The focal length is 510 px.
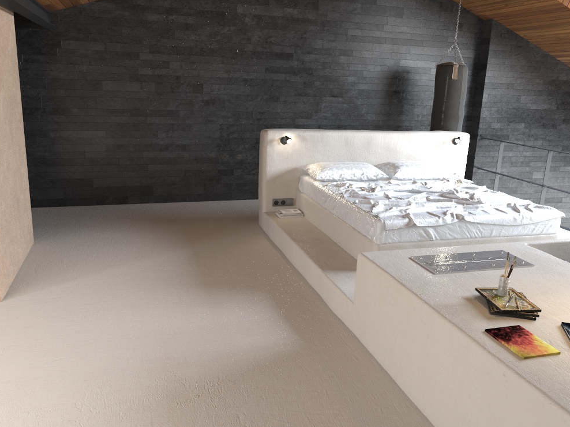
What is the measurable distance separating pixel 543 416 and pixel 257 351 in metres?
1.75

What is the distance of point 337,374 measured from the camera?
118 inches

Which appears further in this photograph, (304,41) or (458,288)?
(304,41)

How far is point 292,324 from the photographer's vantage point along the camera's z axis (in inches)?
141

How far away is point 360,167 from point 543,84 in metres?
4.35

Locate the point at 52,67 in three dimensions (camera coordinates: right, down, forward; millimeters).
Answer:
(-2721, -1710, 6006)

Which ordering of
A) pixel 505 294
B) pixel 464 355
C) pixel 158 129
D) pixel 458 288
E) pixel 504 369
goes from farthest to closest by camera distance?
pixel 158 129 → pixel 458 288 → pixel 505 294 → pixel 464 355 → pixel 504 369

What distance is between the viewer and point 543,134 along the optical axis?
821 cm

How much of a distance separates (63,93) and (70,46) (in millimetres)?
557

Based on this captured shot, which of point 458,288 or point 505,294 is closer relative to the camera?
point 505,294

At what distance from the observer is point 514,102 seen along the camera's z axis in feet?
25.9

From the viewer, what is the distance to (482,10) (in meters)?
7.32

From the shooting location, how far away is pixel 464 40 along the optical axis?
25.0ft

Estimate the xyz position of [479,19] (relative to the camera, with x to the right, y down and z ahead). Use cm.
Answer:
(289, -289, 760)

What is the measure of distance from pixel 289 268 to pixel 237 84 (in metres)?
3.10

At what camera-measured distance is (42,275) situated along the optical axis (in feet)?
14.0

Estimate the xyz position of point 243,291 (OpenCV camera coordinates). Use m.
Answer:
(-0.33, 0.62, 4.10)

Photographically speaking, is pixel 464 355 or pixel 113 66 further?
pixel 113 66

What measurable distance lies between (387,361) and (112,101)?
190 inches

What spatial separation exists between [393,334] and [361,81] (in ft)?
16.6

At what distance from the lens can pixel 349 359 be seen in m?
3.15

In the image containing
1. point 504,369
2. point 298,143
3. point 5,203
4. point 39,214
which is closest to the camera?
point 504,369

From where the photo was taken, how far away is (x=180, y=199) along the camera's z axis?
688 centimetres
